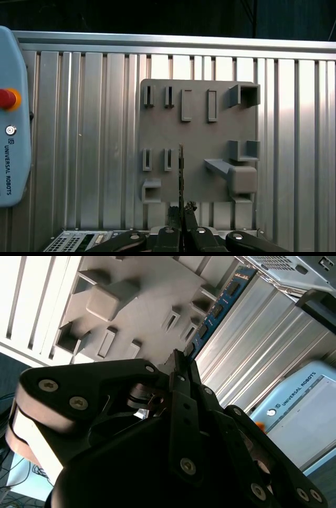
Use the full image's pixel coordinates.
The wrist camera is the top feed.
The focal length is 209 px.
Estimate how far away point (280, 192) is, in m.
0.377
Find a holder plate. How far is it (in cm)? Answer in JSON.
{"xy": [199, 142], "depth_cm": 36.9}
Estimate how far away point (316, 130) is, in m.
0.383
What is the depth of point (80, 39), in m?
0.371
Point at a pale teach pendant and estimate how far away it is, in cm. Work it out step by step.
Location: (11, 116)
Edges: (15, 40), (15, 204)
Span in the image = 204 - 40 = 164 px
Actual span ~ 26.7 cm
Depth = focal length * actual span / span in the image = 209 * 26.7 / 164 = 34.0 cm
